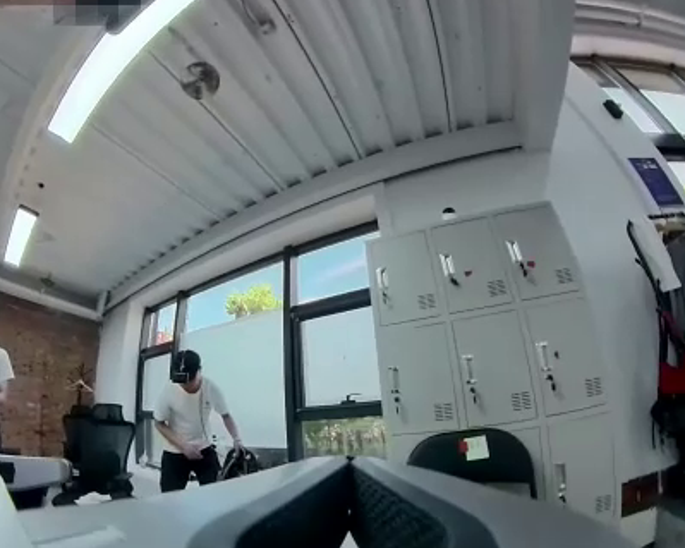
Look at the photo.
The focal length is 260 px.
**Could you check which is nearer to the camera, pixel (x=526, y=313) or pixel (x=361, y=150)?**
Pixel (x=526, y=313)

**Could you check which is nearer to the camera, pixel (x=304, y=140) or pixel (x=296, y=213)?**
Pixel (x=304, y=140)

**Could you check which is nearer to the camera, pixel (x=289, y=225) or pixel (x=181, y=286)?**
Pixel (x=289, y=225)

**How much distance separates the camera from pixel (x=270, y=261)? Round it. Say it as you would aloud.**
Two hundred fifty-eight centimetres

**Estimate the true distance between pixel (x=296, y=213) and pixel (x=361, y=150). Round it. Say it as you would aloud.**
Seventy-four centimetres

